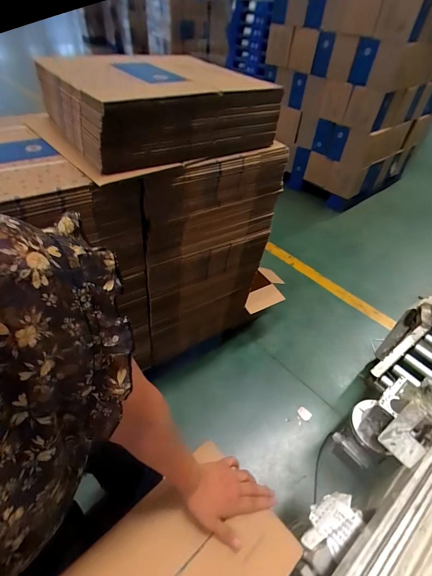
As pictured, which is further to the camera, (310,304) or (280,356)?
(310,304)

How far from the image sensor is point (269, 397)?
1.508m

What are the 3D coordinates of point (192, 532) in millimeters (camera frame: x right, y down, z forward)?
(-39, 412, 510)

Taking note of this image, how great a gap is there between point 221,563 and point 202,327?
103.7cm

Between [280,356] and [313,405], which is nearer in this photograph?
[313,405]

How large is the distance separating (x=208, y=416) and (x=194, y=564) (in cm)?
98.8

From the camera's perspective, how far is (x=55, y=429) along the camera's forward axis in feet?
0.779

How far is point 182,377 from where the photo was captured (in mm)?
1491

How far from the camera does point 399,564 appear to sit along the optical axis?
0.430 metres

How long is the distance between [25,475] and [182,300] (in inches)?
36.81

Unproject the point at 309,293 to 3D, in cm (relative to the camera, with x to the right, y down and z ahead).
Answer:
(62.0, 3.5, 201.2)

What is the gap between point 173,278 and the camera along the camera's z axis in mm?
1069

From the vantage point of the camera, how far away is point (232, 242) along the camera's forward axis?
44.56 inches

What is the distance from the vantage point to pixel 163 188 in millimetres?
827

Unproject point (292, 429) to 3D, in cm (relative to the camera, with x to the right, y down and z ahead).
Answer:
(35.5, 65.6, 140.4)

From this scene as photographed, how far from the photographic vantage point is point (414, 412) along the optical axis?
57.4 cm

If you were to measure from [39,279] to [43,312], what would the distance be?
0.070 feet

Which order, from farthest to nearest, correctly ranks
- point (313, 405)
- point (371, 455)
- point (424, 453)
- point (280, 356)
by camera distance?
point (280, 356) → point (313, 405) → point (371, 455) → point (424, 453)

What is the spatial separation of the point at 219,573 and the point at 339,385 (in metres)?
1.288

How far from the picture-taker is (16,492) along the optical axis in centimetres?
24.5

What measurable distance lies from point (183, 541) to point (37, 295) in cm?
52.9

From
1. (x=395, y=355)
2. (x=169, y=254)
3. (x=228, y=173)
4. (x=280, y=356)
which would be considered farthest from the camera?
(x=280, y=356)
